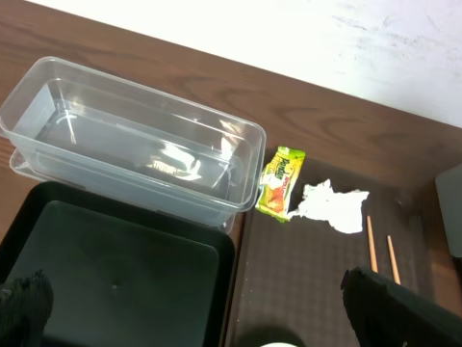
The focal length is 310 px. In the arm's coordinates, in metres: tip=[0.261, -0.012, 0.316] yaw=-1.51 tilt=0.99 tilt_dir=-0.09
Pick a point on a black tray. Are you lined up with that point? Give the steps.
Black tray: at (137, 265)
Where the gripper would land, going straight down: (134, 333)
Error right in the image ≈ -0.004 m
Error up in the image ≈ 0.078 m
Image right, in the arm's axes = (cos(yaw), sin(yaw)) = (cos(-1.51), sin(-1.51)) = (0.061, -0.998)
Image up, in the arm's axes = (-sin(yaw), cos(yaw)) = (0.998, 0.061)
Move = error right × image right + error up × image up = -0.004 × (0.061, -0.998) + 0.078 × (0.998, 0.061) = (0.078, 0.009) m
Target = tip + move = (0.261, -0.012) + (0.078, 0.009) = (0.339, -0.003) m
Distance to move = √(0.078² + 0.009²) = 0.079 m
Lined up (within 0.02 m)? 0.079 ≥ 0.02, so no
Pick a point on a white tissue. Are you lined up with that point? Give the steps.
White tissue: at (331, 206)
Where the gripper would land, going straight down: (134, 333)
Error right in the image ≈ 0.280 m
Error up in the image ≈ 0.178 m
Image right, in the arm's axes = (cos(yaw), sin(yaw)) = (cos(-1.51), sin(-1.51)) = (0.061, -0.998)
Image up, in the arm's axes = (-sin(yaw), cos(yaw)) = (0.998, 0.061)
Move = error right × image right + error up × image up = 0.280 × (0.061, -0.998) + 0.178 × (0.998, 0.061) = (0.195, -0.269) m
Target = tip + move = (0.261, -0.012) + (0.195, -0.269) = (0.456, -0.281) m
Distance to move = √(0.195² + (-0.269)²) = 0.332 m
Lined up (within 0.02 m)? 0.332 ≥ 0.02, so no
